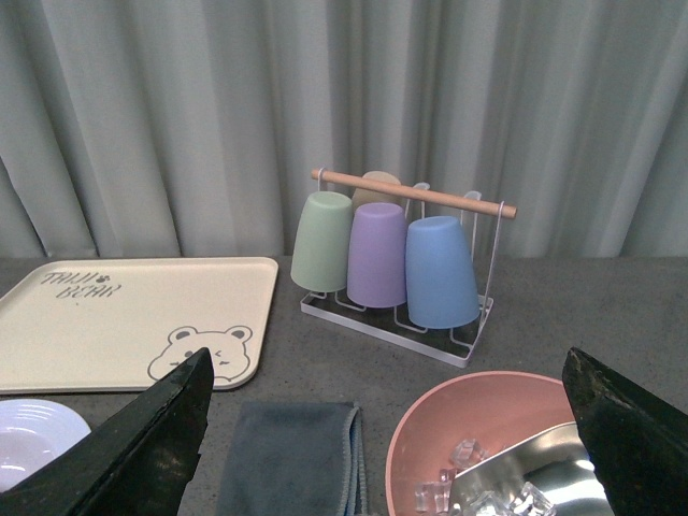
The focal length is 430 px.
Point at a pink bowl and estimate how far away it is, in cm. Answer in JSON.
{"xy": [498, 407], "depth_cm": 34.7}
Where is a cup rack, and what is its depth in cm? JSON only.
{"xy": [388, 325], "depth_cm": 54.0}
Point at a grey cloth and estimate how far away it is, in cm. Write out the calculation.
Position in the image: (295, 459)
Edges: (228, 459), (362, 459)
Span in pixels = 362 - 228 = 134 px
Physical span ~ 12.0 cm
Depth = focal length * physical span / span in pixels = 430 * 12.0 / 134 = 38.5 cm
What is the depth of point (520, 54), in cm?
59.0
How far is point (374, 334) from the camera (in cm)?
53.4
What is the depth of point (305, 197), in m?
0.679
